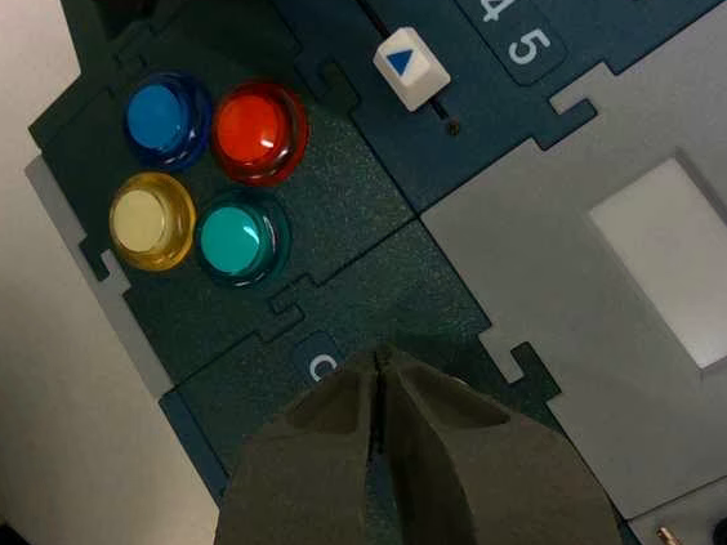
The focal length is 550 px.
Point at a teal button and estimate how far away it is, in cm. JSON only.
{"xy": [233, 240], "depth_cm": 16.7}
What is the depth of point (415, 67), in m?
0.14
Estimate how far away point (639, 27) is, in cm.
13.9
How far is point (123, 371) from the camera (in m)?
0.29
